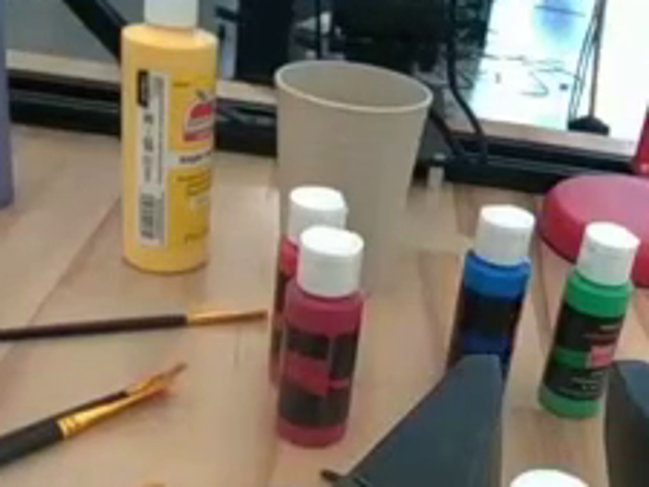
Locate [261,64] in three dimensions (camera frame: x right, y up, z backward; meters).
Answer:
(-0.078, 0.238, -1.299)

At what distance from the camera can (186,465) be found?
414mm

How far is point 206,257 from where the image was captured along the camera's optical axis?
59.1 centimetres

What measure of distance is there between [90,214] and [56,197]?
0.03m

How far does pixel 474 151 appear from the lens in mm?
780

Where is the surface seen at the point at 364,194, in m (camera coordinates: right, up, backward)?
(0.024, 0.026, -0.518)

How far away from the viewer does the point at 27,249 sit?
1.903ft

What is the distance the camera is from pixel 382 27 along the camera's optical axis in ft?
2.28

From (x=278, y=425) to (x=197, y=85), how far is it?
192 millimetres

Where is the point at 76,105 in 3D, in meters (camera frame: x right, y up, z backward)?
(-0.184, 0.104, -0.760)

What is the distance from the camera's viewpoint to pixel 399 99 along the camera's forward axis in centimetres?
55.2

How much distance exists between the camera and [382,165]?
20.06 inches

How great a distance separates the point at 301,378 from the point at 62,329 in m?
0.15

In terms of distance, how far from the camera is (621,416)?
0.10 metres

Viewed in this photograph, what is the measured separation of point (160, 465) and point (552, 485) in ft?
0.67

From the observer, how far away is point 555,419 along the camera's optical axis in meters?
0.47

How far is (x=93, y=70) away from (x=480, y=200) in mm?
355

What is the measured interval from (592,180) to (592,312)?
284 mm
